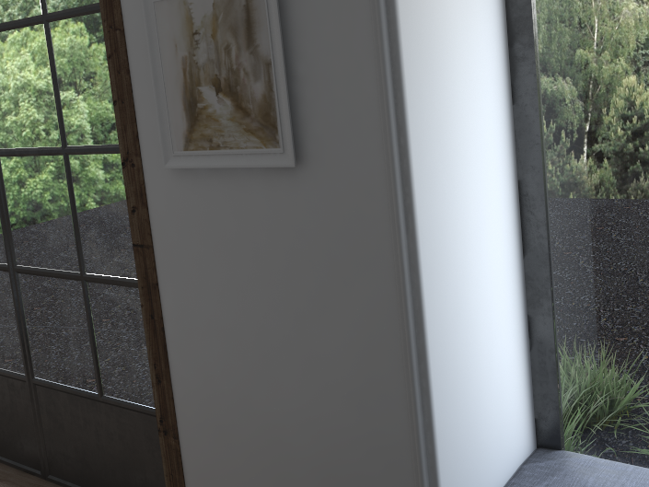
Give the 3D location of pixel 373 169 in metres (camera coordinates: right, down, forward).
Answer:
(0.11, -0.16, 1.79)

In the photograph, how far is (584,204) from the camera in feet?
7.12

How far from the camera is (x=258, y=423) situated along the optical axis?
2.19 m

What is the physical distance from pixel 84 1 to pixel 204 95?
0.70 metres

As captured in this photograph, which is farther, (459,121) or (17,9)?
(17,9)

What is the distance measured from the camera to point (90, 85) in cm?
246

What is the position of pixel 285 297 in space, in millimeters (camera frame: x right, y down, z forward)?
(-96, 133, 2028)

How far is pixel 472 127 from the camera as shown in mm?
1997

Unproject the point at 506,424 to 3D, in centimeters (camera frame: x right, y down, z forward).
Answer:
(48, 47, 223)

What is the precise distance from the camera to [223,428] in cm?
227

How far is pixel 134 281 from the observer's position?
2.55 metres

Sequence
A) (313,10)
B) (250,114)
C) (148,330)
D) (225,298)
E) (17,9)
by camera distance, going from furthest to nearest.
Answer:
(17,9) > (148,330) > (225,298) > (250,114) > (313,10)

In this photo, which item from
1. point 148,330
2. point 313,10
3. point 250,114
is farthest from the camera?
point 148,330

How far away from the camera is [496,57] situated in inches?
82.7

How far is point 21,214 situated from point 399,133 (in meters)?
1.65

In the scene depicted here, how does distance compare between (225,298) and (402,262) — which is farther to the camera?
(225,298)

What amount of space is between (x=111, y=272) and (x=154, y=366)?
41 centimetres

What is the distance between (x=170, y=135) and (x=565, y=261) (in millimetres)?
1100

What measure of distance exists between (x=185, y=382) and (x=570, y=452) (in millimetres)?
1079

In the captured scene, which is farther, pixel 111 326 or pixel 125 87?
pixel 111 326

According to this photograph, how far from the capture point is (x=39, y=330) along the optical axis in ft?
9.61

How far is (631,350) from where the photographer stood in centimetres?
220

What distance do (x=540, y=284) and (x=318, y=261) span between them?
69cm
